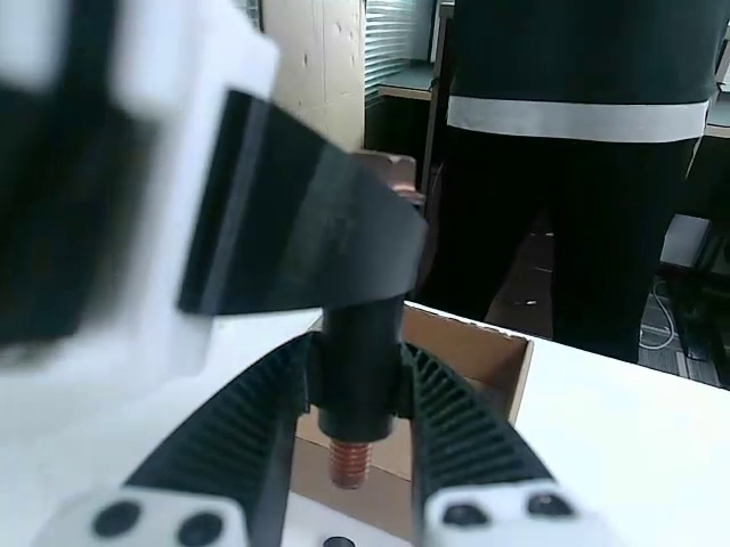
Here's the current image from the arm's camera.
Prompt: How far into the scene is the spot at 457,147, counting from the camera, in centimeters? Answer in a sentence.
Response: Seen from the camera, the spot at 457,147 lies at a depth of 82.6 centimeters.

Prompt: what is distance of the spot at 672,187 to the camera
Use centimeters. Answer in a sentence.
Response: Measured from the camera, the spot at 672,187 is 75.3 centimeters away.

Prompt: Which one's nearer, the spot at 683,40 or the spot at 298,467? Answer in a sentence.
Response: Between the spot at 683,40 and the spot at 298,467, the lens is nearest to the spot at 298,467.

